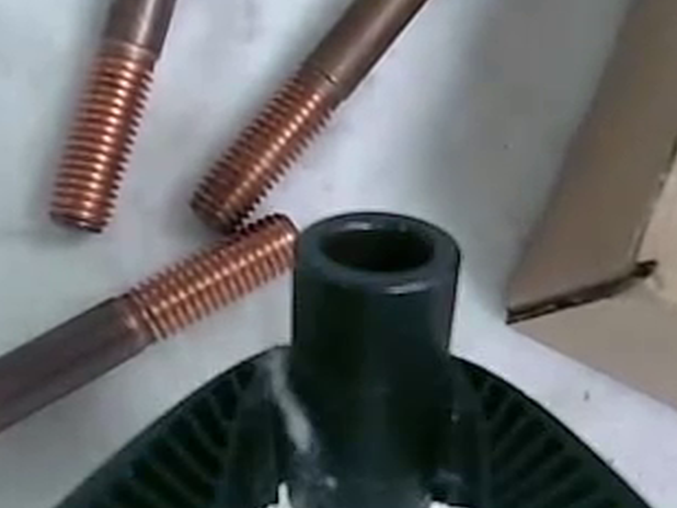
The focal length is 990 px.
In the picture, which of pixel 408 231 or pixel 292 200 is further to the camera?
pixel 292 200

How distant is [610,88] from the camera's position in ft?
0.660

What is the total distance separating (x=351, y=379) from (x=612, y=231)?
0.207 ft

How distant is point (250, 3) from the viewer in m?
0.200

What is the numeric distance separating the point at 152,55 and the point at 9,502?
0.084 metres

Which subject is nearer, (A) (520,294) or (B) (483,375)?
(B) (483,375)

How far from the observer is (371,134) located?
0.197m

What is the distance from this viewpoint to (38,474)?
17.5 cm

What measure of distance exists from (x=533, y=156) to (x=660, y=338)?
0.195 feet

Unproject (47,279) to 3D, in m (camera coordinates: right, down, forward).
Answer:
(-0.052, 0.005, 0.183)

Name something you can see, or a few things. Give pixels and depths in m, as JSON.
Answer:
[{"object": "black sleeve", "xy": [377, 325], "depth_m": 0.115}]

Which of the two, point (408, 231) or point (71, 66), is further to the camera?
point (71, 66)

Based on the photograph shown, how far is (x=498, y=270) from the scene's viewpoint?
0.648ft

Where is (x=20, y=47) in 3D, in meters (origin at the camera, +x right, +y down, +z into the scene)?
(-0.059, -0.039, 0.191)

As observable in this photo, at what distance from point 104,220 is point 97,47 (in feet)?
0.114

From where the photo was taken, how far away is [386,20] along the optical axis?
0.191 metres

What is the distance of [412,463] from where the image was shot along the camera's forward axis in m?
0.125

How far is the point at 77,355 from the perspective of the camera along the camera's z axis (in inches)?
6.66
